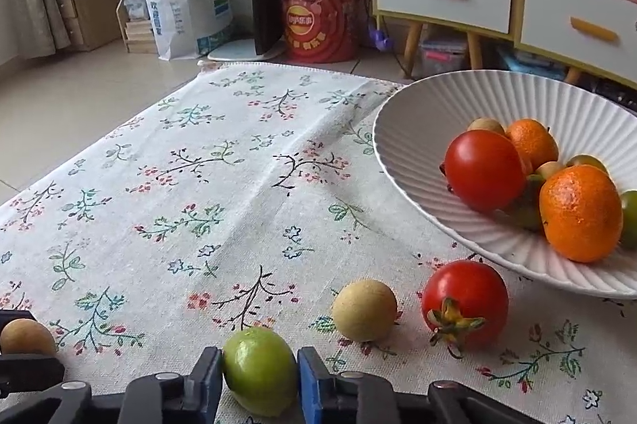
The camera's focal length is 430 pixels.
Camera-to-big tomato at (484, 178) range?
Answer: 17.0 cm
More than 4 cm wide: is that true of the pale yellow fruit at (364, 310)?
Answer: no
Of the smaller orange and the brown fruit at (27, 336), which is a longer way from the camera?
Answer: the smaller orange
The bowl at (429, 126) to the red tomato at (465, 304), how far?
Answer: 13.3 cm
